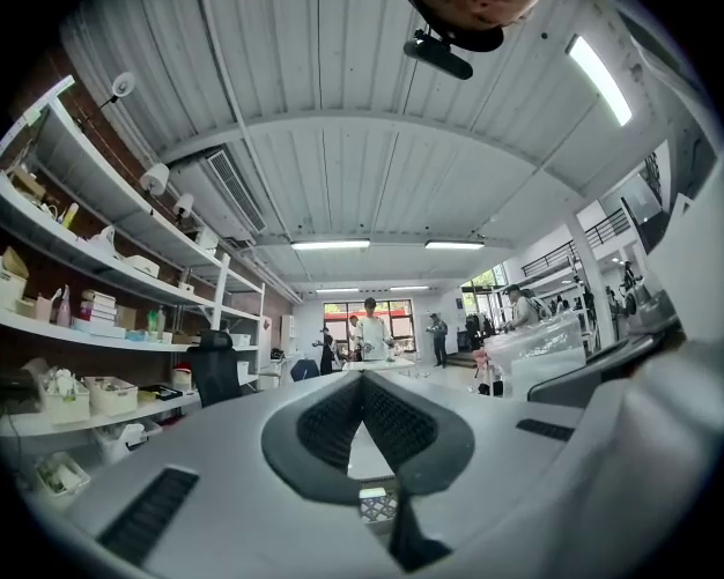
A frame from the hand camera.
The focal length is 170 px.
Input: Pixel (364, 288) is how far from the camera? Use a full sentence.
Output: The estimated depth of pixel (364, 288) from the camera is 211.7 inches.
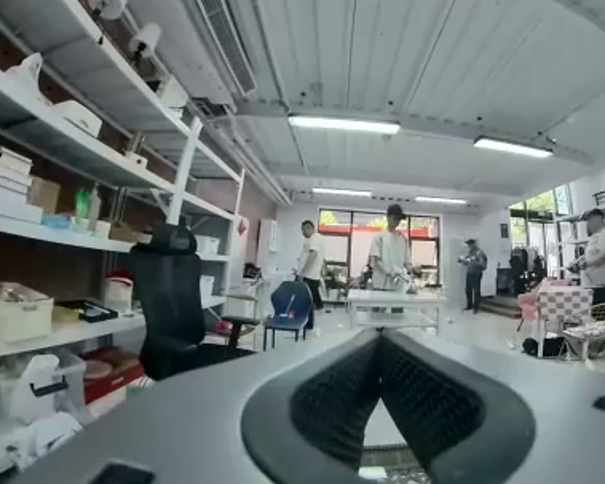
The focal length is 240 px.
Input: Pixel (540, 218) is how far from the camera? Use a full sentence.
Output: The estimated depth of pixel (540, 218) from the camera is 150.2 inches.
